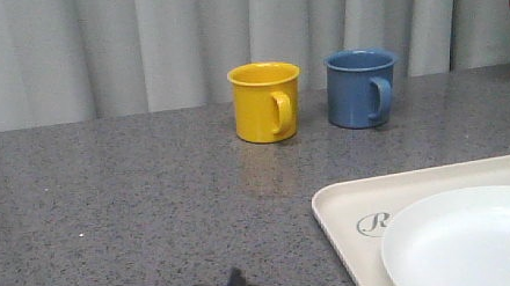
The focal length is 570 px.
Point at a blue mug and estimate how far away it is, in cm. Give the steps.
Location: (359, 74)
Endpoints: (327, 90), (391, 86)
Span in pixels = sqrt((391 - 327)^2 + (90 - 86)^2) = 64 px
Actual span: about 7.0 cm
Distance from the camera = focal length * actual span / span in pixels = 570 * 7.0 / 64 = 62.3 cm
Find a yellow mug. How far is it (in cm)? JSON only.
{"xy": [264, 86], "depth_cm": 57.1}
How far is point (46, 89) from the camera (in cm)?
69.3
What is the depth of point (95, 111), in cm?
72.8
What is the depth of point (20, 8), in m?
0.647
